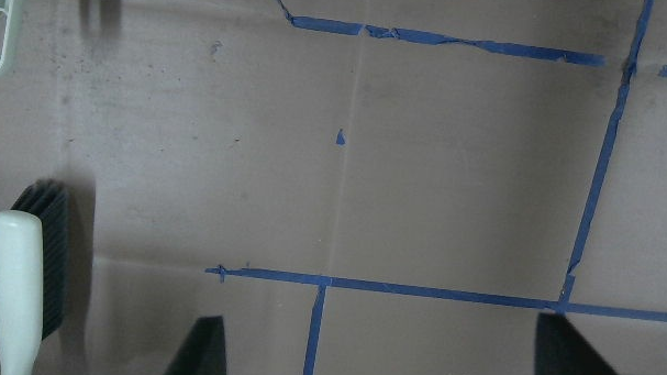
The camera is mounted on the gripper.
Measured left/right from the fingertips, the brush handle located at (17, 230) sits 27.4 centimetres left.
Only counting the approach direction, the brush handle located at (17, 230) is forward of the fingertip plane by 24.8 centimetres.
